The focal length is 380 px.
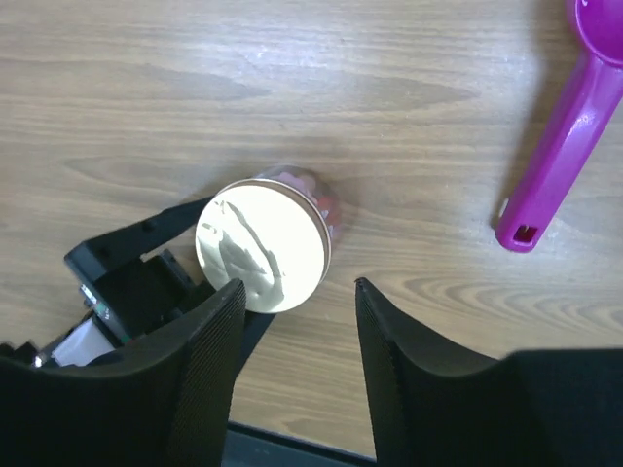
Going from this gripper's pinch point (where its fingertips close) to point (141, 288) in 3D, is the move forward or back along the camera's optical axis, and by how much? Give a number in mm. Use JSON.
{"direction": "forward", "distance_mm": 88}

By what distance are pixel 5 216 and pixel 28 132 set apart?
0.097 metres

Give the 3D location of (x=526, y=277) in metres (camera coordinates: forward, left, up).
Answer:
(0.262, -0.147, -0.029)

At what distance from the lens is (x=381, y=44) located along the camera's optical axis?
0.233 metres

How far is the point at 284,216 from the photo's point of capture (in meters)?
0.216

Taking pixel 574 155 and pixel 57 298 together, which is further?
pixel 57 298

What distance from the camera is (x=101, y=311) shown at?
212 mm

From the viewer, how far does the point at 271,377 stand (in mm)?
353

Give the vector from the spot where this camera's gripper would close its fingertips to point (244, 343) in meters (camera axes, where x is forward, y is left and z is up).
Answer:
(0.101, 0.039, -0.051)

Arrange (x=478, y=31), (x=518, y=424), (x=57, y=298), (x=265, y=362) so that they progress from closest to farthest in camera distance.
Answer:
(x=518, y=424) < (x=478, y=31) < (x=265, y=362) < (x=57, y=298)

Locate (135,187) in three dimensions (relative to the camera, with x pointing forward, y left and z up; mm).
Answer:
(314, 147, 40)

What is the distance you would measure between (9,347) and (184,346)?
30.4 cm

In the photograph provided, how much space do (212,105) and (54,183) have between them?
0.174 metres

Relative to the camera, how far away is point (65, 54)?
28.7 centimetres

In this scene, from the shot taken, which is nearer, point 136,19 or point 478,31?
point 478,31

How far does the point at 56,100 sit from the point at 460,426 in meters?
0.365

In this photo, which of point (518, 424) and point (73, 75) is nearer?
point (518, 424)

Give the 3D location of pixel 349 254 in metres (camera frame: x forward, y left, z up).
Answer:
(0.289, -0.027, -0.014)

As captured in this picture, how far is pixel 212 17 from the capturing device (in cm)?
25.2

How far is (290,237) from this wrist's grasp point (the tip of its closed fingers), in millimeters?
72

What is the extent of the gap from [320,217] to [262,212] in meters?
0.033

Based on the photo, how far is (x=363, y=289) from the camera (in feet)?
0.426

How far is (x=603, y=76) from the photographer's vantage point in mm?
180

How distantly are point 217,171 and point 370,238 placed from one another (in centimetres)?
12.6

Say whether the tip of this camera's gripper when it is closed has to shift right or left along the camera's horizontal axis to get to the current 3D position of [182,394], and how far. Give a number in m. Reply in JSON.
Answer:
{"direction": "left", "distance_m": 0.021}

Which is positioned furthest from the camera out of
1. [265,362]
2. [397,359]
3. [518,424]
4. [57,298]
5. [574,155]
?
[57,298]

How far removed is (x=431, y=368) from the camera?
0.206ft
